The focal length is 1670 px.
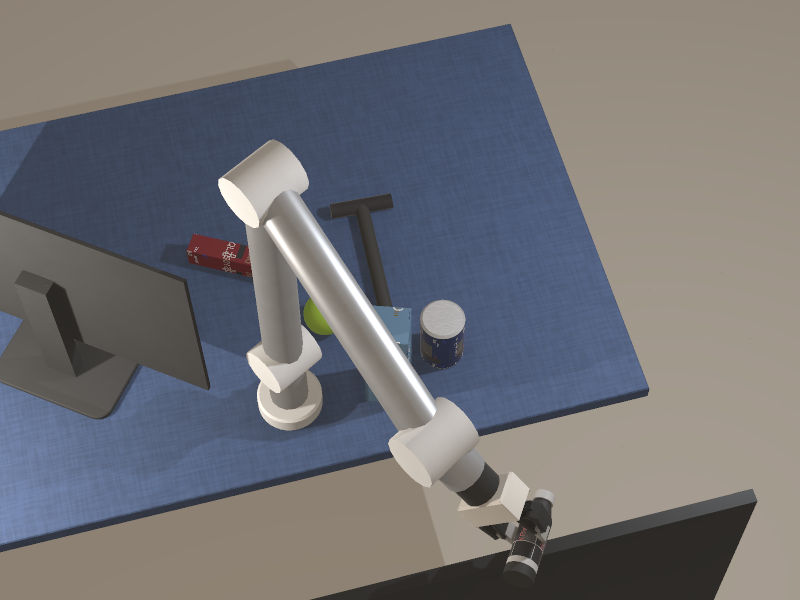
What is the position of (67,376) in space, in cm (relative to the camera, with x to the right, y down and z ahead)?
(-55.5, 12.8, 278.5)

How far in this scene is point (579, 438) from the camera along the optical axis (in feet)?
12.331

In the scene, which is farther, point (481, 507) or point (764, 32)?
point (764, 32)

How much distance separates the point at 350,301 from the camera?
2167 millimetres

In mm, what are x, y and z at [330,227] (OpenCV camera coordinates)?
(-123, -128, 2943)

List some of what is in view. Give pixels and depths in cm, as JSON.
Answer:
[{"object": "bottle", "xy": [527, 549], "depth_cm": 225.6}, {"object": "monitor", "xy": [89, 320], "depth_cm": 263.2}]

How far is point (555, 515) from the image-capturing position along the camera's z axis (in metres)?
3.665

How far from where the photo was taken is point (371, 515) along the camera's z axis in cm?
366.8

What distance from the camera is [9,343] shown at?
110.93 inches

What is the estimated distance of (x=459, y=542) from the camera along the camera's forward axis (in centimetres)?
363.4

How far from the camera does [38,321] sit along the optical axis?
2649 millimetres

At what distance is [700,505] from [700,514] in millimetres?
14

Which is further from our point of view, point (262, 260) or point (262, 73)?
point (262, 73)

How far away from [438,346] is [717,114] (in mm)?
1744

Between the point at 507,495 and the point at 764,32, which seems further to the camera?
the point at 764,32

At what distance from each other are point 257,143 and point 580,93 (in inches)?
56.32

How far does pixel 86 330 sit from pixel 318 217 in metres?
0.496

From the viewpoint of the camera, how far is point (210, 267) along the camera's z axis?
9.514 ft
